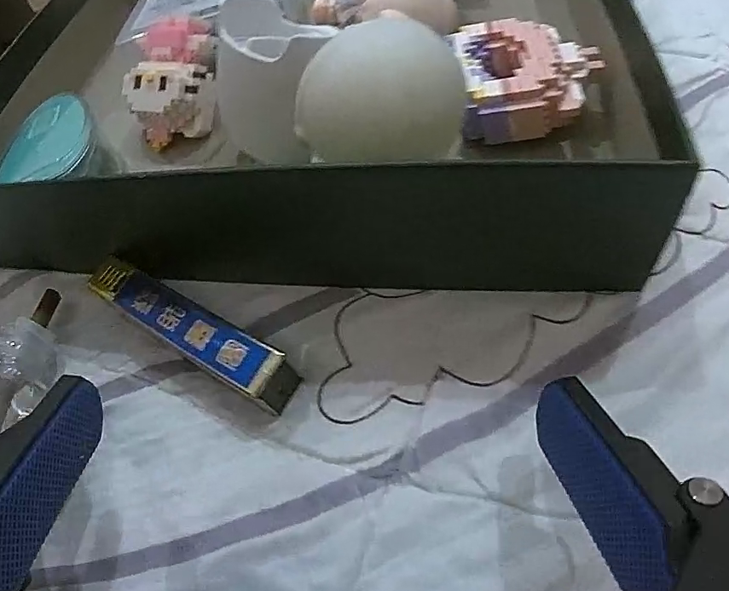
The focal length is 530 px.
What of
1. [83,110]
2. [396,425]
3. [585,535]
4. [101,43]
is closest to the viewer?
[585,535]

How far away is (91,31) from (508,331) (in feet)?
0.939

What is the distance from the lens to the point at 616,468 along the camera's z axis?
81 mm

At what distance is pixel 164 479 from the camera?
0.468 ft

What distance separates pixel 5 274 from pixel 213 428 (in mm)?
131

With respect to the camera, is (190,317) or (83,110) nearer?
(190,317)

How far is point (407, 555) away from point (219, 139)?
174 millimetres

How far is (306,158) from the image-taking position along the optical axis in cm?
17.2

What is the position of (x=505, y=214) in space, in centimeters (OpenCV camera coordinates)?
(3.3, -1.9, 12.1)

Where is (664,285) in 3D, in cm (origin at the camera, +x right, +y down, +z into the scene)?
(9.3, -0.1, 14.3)

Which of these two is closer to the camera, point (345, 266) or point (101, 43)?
point (345, 266)

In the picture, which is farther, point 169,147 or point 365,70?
point 169,147

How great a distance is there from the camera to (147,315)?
0.498 ft

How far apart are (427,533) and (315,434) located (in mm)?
42

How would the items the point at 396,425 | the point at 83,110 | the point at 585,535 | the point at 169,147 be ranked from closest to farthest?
the point at 585,535 → the point at 396,425 → the point at 83,110 → the point at 169,147

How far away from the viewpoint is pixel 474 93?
163mm

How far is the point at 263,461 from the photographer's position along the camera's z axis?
0.465ft

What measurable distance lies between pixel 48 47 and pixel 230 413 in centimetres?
22.8

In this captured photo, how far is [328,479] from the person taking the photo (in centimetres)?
13.6

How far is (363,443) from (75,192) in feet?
0.358

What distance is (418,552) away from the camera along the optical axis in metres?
0.122

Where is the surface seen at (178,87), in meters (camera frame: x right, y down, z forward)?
(-0.073, -0.082, 0.188)

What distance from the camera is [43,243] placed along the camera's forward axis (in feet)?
0.553
